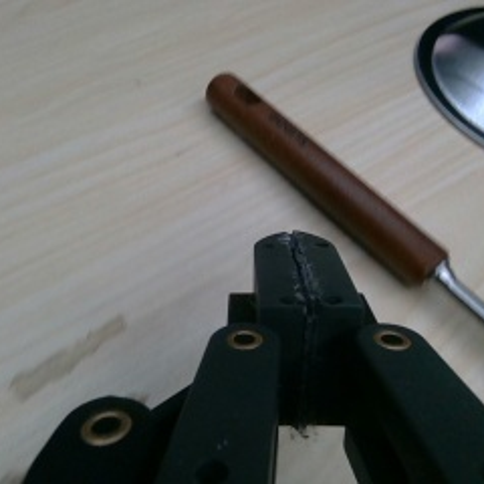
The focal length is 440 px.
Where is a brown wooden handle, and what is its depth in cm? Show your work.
Pixel: (386, 234)
Endpoints: (308, 194), (335, 161)
Apparent size = sqrt((335 - 308)**2 + (194 - 161)**2) = 43 px
Physical size ~ 1.7 cm
Depth = focal length * physical size / apparent size = 440 * 1.7 / 43 = 17.4 cm
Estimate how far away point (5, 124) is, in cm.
19.9
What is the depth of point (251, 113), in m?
0.188
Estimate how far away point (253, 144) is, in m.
0.194
